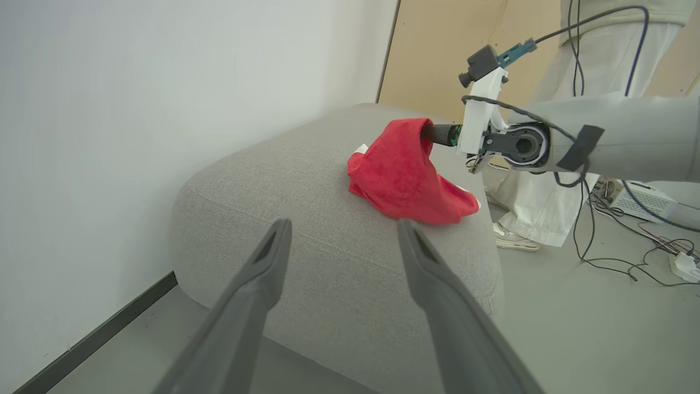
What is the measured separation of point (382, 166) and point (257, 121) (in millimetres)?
472

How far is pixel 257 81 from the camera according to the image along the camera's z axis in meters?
0.664

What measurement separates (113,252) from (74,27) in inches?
14.31

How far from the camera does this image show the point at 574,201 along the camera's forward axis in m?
0.891

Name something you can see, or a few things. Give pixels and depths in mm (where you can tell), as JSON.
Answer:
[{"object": "seat", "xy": [328, 246], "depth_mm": 371}, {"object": "white box", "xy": [651, 207]}]

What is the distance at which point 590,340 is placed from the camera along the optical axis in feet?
2.383

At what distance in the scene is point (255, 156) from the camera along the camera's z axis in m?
0.514

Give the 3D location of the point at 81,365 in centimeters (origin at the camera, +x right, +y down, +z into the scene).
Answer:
(-48.2, 32.0, 44.7)

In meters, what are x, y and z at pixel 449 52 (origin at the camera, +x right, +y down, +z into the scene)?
(0.679, -0.908, 1.757)

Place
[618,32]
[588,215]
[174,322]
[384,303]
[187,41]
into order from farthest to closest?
1. [588,215]
2. [618,32]
3. [174,322]
4. [187,41]
5. [384,303]

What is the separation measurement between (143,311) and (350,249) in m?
0.521

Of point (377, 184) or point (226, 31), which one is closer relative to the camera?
point (377, 184)

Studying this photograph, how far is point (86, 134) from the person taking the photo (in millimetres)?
366

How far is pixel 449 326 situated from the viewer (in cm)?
7.0

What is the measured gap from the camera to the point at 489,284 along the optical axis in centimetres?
35.2

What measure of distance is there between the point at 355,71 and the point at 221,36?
2.894 feet

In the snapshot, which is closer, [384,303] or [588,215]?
[384,303]

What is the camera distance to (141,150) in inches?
17.88
